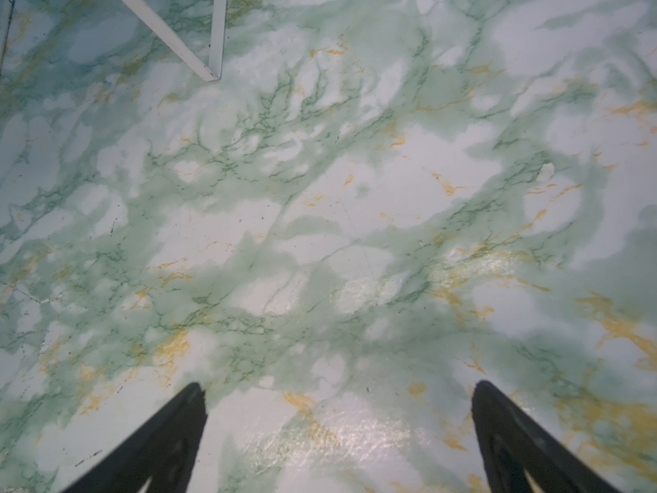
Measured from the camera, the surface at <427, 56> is 0.18 meters away.
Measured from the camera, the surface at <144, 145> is 0.24 meters away.
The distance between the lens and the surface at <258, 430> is 0.18 meters.
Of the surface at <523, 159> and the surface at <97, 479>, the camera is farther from the surface at <523, 159>.
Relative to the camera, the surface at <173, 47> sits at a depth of 0.18 meters.
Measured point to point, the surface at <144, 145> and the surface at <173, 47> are 0.09 meters apart.
